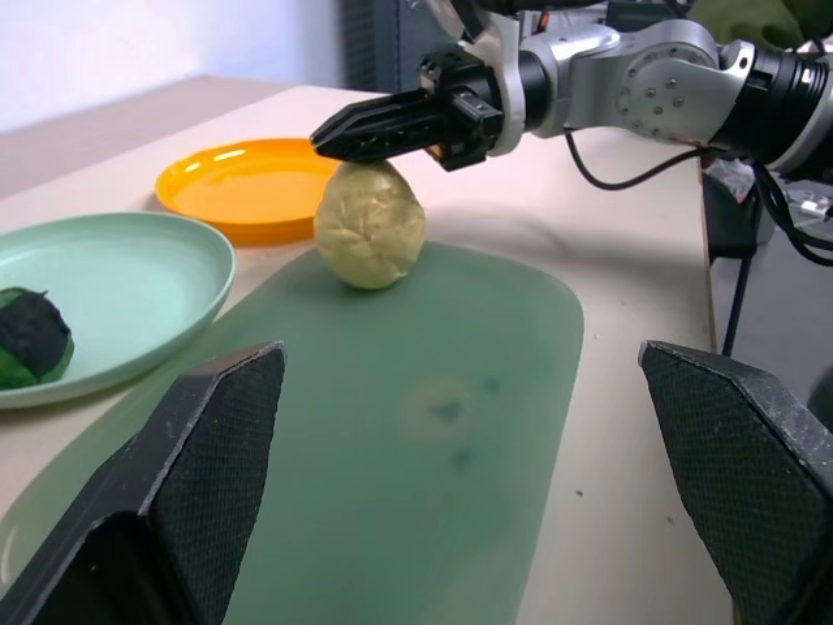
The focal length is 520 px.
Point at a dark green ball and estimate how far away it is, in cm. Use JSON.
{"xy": [30, 337], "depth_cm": 24.6}
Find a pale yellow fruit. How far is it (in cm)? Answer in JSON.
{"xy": [371, 223], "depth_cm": 31.2}
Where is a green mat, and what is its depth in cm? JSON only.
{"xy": [430, 430], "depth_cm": 24.9}
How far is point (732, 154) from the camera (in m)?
0.333
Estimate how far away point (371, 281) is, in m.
0.338
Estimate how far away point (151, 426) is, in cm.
6.6
